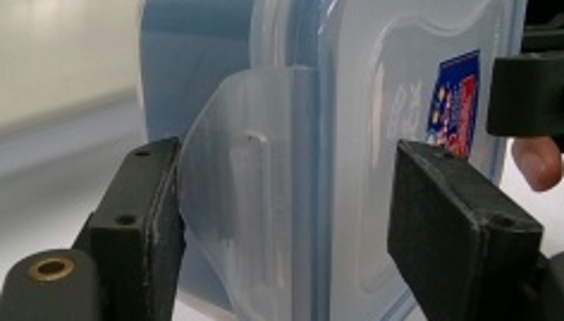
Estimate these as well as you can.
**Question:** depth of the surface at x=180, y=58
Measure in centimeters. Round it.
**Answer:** Roughly 12 cm from the viewpoint.

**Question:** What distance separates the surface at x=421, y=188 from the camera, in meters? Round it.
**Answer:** 0.10 m, roughly.

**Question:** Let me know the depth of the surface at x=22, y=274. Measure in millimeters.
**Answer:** Its depth is about 66 mm.

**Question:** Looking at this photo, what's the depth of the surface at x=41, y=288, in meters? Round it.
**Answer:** It's 0.06 m away.

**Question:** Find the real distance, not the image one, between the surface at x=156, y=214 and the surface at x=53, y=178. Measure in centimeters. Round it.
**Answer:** Just about 18 cm.

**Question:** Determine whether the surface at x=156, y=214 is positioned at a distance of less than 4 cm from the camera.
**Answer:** No

